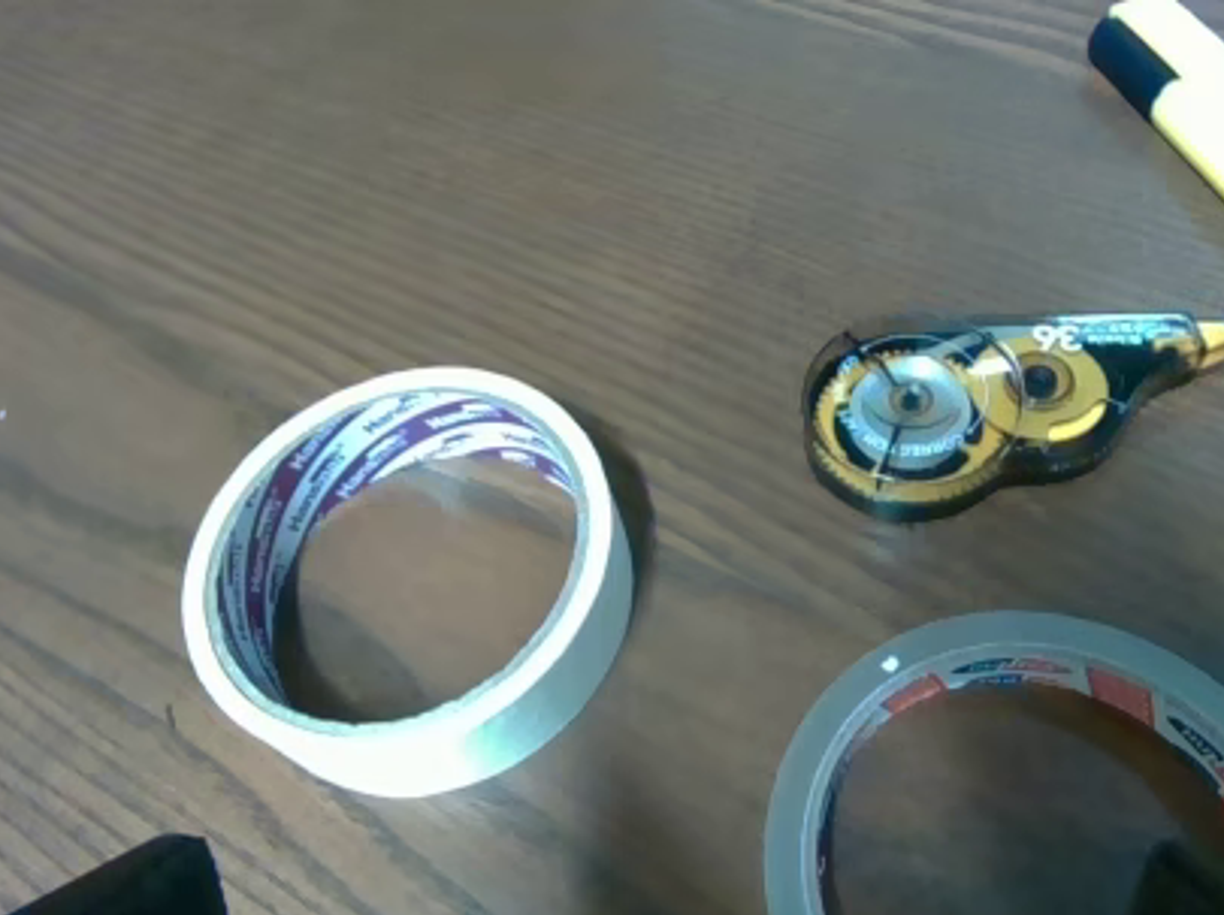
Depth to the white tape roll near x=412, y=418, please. 22.7 cm
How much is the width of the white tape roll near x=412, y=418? 8.8 cm
